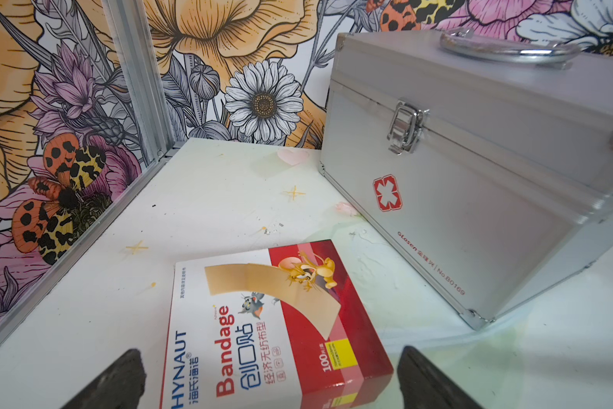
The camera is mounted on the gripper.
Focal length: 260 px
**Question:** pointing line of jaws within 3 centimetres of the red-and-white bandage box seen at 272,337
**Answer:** no

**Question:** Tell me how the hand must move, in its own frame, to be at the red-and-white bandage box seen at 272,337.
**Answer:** 0.1 centimetres left, 4.8 centimetres down, 5.1 centimetres forward

